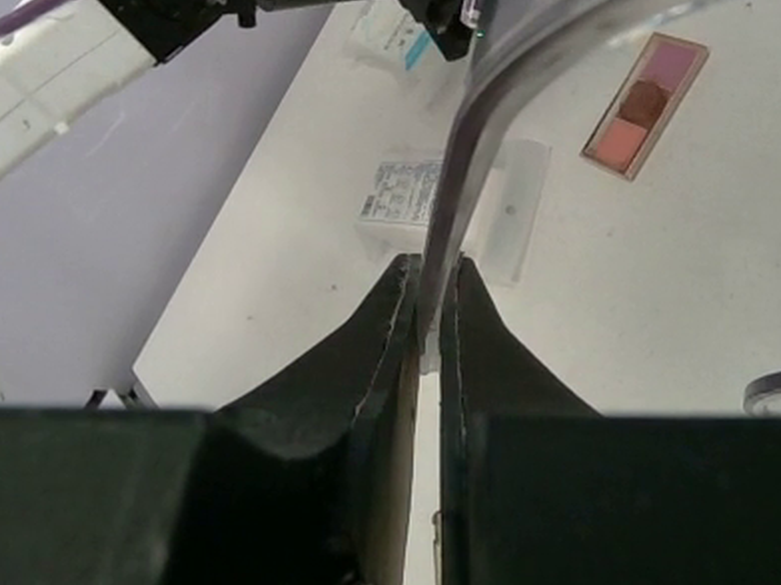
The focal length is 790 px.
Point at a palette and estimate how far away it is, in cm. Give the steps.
Pixel: (672, 62)
Opposite edges: (605, 169), (682, 41)
Size in the image = √((682 - 605)² + (169 - 41)²) = 149 px
True size ≈ 10.4 cm
Depth = focal length · true size / size in the image = 790 · 10.4 / 149 = 55.1 cm
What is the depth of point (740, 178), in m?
0.48
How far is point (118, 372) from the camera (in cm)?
88.0
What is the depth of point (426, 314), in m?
0.11
